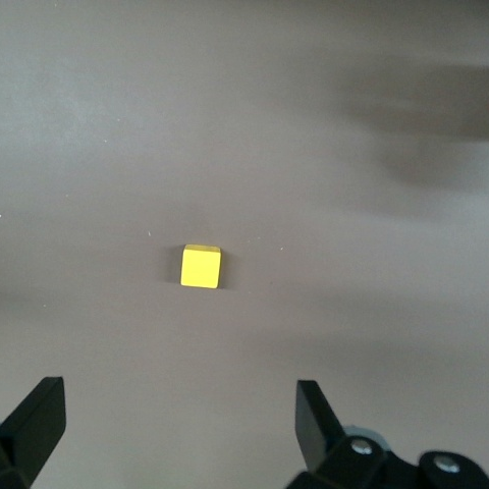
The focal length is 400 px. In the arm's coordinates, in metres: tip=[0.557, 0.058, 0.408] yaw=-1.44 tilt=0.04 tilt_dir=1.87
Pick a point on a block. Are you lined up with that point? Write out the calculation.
Block: pixel (202, 260)
Going straight down, the gripper lands at: (211, 257)
Offset right in the image ≈ -0.012 m
Offset up in the image ≈ -0.004 m
Image right, in the arm's axes = (cos(yaw), sin(yaw)) = (cos(-1.44), sin(-1.44)) = (0.130, -0.991)
Image up, in the arm's axes = (-sin(yaw), cos(yaw)) = (0.991, 0.130)
Move = offset right * image right + offset up * image up = -0.012 * (0.130, -0.991) + (-0.004) * (0.991, 0.130) = (-0.006, 0.011) m
Target = tip + move = (0.557, 0.058) + (-0.006, 0.011) = (0.551, 0.069) m
Distance to move = sqrt((-0.006)^2 + 0.011^2) = 0.013 m
Lined up (within 0.02 m)? 0.013 < 0.02, so yes
